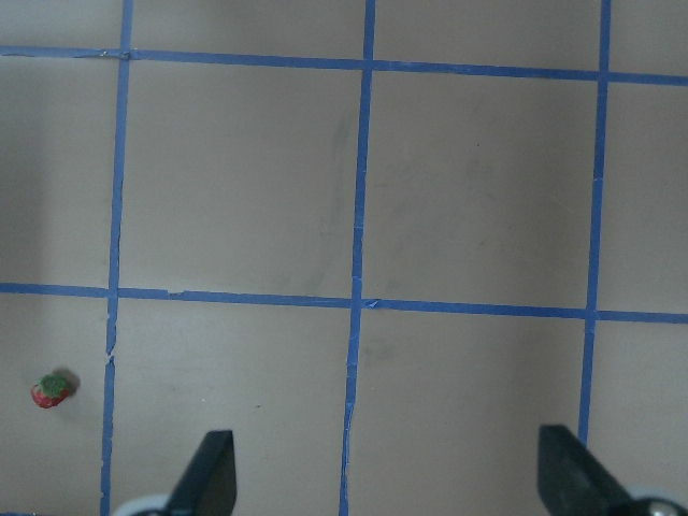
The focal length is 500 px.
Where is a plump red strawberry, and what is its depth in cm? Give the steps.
Pixel: (48, 392)
Endpoints: (40, 378), (59, 402)
Size in the image = sqrt((59 - 40)**2 + (402 - 378)**2) = 31 px
Real size ~ 2.9 cm
Distance from the camera = focal length * real size / size in the image = 500 * 2.9 / 31 = 46.8 cm
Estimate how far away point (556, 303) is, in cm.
50.3
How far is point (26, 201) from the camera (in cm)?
49.9
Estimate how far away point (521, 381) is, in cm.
50.5
